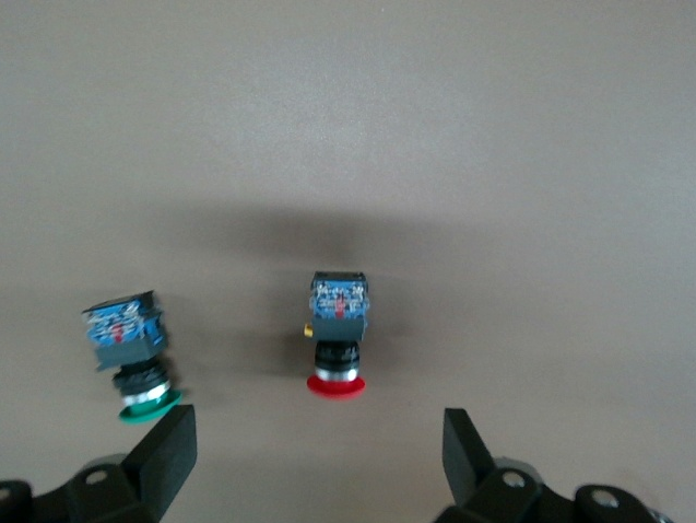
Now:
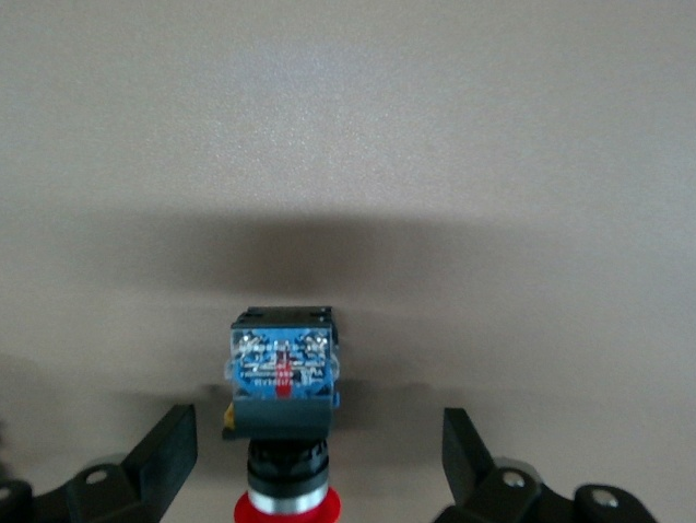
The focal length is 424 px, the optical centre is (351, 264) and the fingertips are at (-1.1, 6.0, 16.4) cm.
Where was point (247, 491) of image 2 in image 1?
[314, 370]
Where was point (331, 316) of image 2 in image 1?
[364, 277]
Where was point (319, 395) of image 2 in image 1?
[357, 317]
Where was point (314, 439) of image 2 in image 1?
[352, 341]
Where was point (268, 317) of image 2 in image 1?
[330, 275]
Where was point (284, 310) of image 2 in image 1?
[338, 272]
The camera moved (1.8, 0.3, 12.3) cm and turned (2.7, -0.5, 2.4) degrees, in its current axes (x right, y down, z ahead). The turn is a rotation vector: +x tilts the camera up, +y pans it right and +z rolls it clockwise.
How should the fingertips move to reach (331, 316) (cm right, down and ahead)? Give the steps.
Same point in image 1: (364, 277)
Lens distortion: small
Without the rotation = (364, 277) rotated by (-2.7, 0.5, -2.4) degrees = (369, 296)
Disparity in x = 369 - 331 = 38 px
Pixels from centre = 369 - 351 = 18 px
Depth = (focal length · move right - pixels from centre · move ahead) / disparity = (424 · 1.8 - 18 · 12.3) / 38 = (763.2 - 221.4) / 38 = 541.8 / 38 = 14.3 cm
Right of the camera = (x - centre x) · depth / focal length = (331 - 351) · 14.3 / 424 = -0.7 cm
Down from the camera = (y - centre y) · depth / focal length = (316 - 264) · 14.3 / 424 = 1.8 cm
From the fingertips = (right, down, depth) - fingertips = (-0.7, 1.8, 14.3) - (-1.1, 6.0, 16.4) = (0.4, -4.2, -2.1) cm
If I closed now, would that point be between the fingertips? no
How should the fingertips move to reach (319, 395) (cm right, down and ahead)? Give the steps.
Same point in image 1: (357, 317)
Lens distortion: small
Without the rotation = (357, 317) rotated by (-2.7, 0.5, -2.4) degrees = (363, 337)
Disparity in y = 337 - 395 = -58 px
Pixels from centre = 337 - 264 = 73 px
Depth = (focal length · move down - pixels from centre · move ahead) / disparity = (424 · 0.3 - 73 · 12.3) / (-58) = (127.2 - 897.9) / (-58) = -770.7 / (-58) = 13.3 cm
Right of the camera = (x - centre x) · depth / focal length = (319 - 351) · 13.3 / 424 = -1.0 cm
Down from the camera = (y - centre y) · depth / focal length = (395 - 264) · 13.3 / 424 = 4.1 cm
From the fingertips = (right, down, depth) - fingertips = (-1.0, 4.1, 13.3) - (-1.1, 6.0, 16.4) = (0.1, -1.9, -3.1) cm
If I closed now, would that point be between the fingertips? no
